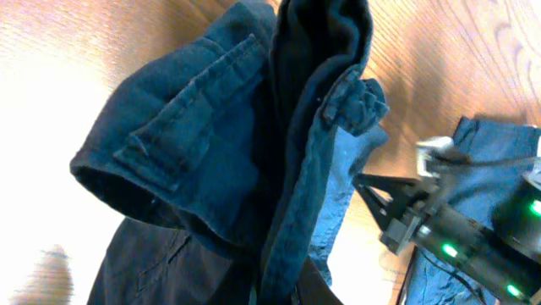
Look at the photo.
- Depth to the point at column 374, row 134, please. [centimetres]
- 40.8 centimetres
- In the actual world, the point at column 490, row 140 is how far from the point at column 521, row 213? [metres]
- 0.386 metres
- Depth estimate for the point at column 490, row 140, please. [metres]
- 0.542 metres
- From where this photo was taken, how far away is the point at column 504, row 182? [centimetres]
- 61.3 centimetres
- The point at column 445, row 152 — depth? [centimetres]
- 29.0 centimetres
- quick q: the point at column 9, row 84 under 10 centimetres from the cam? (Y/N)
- N
